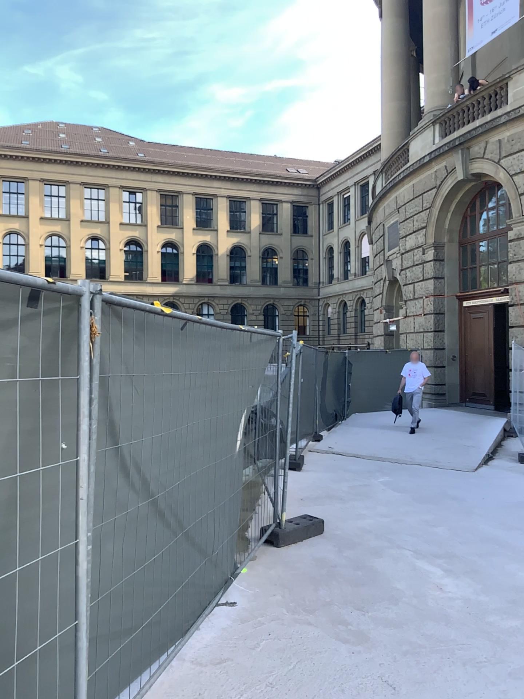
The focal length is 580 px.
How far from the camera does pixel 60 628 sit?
2.39 meters

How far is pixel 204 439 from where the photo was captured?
4.03 m

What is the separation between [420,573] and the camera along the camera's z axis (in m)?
4.64

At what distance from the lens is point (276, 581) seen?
4.38 m

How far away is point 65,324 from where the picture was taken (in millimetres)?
2145

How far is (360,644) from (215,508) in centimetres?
134

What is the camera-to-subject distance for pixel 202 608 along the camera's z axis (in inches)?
148

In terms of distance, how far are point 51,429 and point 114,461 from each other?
45 cm

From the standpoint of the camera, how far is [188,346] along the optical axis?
3.47 m

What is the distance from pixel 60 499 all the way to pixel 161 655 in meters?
1.31

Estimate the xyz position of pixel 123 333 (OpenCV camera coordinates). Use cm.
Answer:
(-60, -4, 254)

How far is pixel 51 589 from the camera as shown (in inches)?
94.3

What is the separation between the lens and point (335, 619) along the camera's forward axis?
12.5 feet

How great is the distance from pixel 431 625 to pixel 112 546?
2.22m

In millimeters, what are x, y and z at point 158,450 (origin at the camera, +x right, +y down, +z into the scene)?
(-579, 613, 3291)

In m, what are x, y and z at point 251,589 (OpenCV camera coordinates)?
(-0.07, 1.79, 4.21)
